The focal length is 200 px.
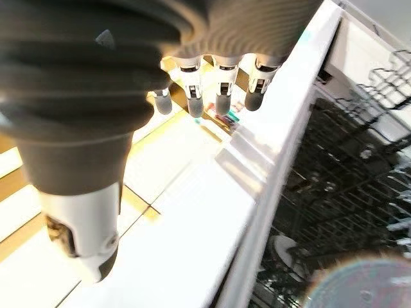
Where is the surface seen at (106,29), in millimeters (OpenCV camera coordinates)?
(-20, -31, 46)

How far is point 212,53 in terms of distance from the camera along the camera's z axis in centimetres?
8.6

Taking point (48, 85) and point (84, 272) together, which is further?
point (84, 272)

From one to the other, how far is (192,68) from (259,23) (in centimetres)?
7.4

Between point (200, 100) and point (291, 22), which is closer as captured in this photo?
point (291, 22)

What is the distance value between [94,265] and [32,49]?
2.65 inches

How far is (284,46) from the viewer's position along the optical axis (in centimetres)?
8.9

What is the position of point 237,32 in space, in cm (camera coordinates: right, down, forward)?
(1.5, -4.9, 7.5)

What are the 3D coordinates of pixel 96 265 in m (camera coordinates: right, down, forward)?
(-0.036, 0.036, 0.073)

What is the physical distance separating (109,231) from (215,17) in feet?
0.265

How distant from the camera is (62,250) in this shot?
6.7 cm

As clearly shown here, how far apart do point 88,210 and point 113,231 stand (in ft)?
0.048

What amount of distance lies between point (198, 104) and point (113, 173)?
133 millimetres

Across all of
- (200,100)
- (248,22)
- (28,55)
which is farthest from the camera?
(200,100)

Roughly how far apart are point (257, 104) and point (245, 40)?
0.308 feet

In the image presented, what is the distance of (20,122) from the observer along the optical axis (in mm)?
46

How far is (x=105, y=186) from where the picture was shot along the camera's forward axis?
0.064 metres

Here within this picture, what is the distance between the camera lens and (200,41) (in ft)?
0.257

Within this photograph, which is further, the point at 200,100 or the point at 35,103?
the point at 200,100

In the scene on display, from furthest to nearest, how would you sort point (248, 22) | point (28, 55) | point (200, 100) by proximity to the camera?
point (200, 100), point (248, 22), point (28, 55)

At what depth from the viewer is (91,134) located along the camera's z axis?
5.3 cm

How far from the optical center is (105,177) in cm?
6.2

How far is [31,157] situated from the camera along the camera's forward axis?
0.052m
